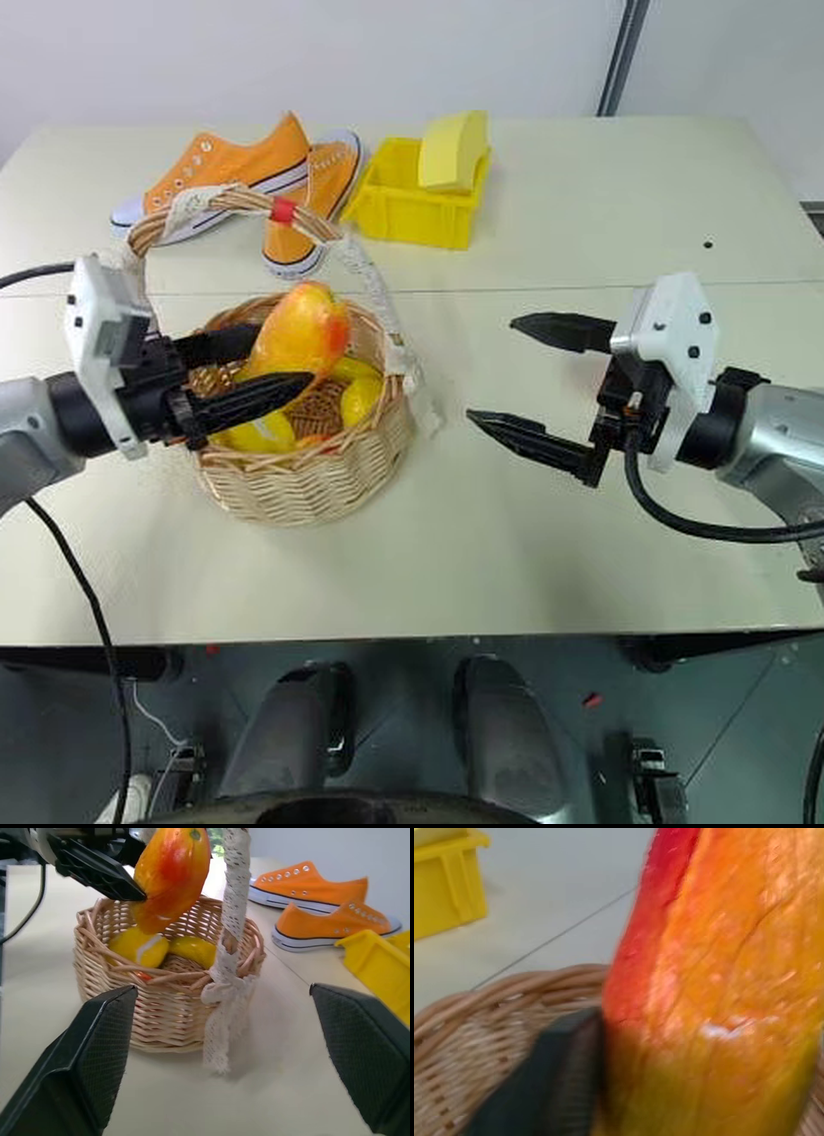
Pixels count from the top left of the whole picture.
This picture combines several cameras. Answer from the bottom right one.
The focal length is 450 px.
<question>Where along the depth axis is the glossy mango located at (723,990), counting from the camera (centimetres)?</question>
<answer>Maybe 7.7 centimetres.</answer>
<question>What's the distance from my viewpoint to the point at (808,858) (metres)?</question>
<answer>I'd say 0.077 metres.</answer>
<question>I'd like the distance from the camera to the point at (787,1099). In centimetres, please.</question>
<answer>Approximately 8.3 centimetres.</answer>
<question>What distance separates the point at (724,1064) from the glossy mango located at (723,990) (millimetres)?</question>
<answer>They're about 14 millimetres apart.</answer>
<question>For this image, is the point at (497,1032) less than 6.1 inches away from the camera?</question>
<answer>No</answer>
